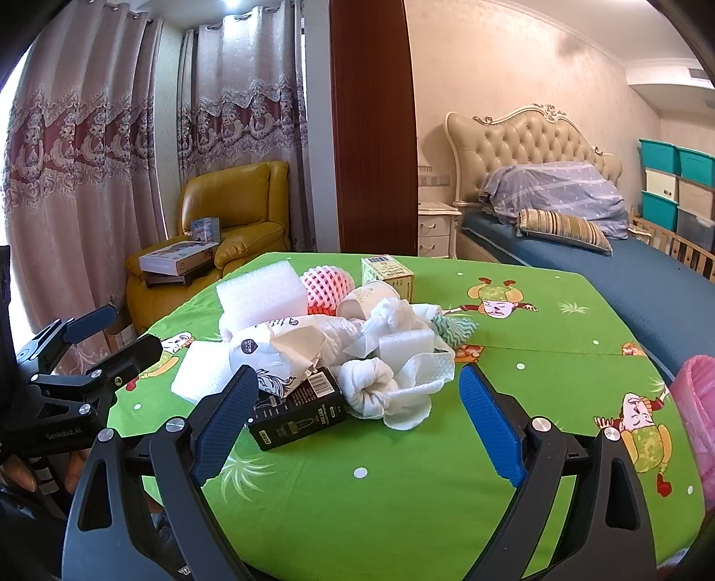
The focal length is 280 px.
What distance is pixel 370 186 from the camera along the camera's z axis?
2.783ft

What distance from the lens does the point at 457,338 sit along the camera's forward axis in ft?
0.923

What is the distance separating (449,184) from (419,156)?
1.200ft

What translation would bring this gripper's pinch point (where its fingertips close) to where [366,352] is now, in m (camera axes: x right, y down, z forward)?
(0.004, 0.014, 0.111)

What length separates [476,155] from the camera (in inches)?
67.48

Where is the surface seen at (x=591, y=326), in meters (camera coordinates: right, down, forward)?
(0.350, 0.046, 0.306)

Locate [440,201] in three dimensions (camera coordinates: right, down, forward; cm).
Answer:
(61.5, -71.6, 196.4)

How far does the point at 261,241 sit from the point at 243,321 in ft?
3.723

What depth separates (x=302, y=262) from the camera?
2.006ft

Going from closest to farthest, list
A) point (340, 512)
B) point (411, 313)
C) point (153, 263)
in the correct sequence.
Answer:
1. point (340, 512)
2. point (411, 313)
3. point (153, 263)

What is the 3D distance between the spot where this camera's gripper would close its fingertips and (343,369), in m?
0.097

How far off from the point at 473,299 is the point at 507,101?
2.239m

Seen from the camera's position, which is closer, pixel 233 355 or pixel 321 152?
pixel 233 355

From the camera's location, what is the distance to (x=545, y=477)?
45 millimetres

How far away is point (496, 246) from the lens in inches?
56.63

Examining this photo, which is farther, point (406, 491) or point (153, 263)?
point (153, 263)

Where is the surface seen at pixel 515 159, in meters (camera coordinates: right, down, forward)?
(1.204, -1.057, 1.704)

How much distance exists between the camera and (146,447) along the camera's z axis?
5.5 centimetres

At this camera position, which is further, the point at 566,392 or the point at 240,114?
the point at 240,114

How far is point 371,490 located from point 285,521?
68 millimetres

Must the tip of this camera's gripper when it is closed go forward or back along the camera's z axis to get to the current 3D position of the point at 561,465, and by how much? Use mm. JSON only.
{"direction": "back", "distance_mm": 82}

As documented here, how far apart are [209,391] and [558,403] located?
326mm

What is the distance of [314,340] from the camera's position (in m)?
0.230

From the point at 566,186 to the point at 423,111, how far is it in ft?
3.806

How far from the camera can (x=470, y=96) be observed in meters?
1.609

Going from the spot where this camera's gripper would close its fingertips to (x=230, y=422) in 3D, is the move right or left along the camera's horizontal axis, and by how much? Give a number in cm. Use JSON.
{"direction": "left", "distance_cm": 4.6}

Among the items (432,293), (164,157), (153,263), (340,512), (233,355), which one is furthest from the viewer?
(164,157)
